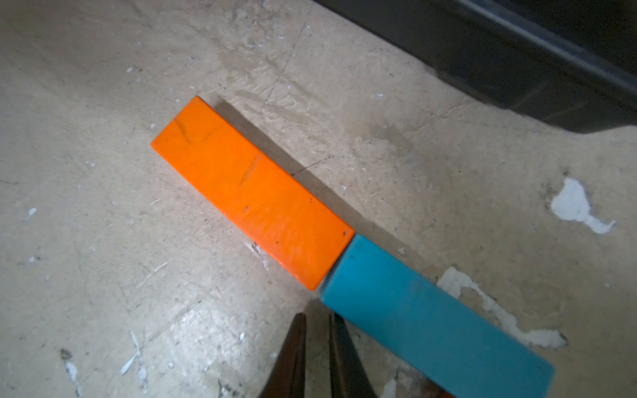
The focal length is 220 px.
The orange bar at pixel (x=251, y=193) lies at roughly nine centimetres from the camera.
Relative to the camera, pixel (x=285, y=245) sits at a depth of nine centimetres.
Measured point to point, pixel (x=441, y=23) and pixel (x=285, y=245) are ten centimetres apart.
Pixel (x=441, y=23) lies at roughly nine centimetres from the camera.
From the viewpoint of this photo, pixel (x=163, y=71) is eleven centimetres away.
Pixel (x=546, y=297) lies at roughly ten centimetres from the camera.
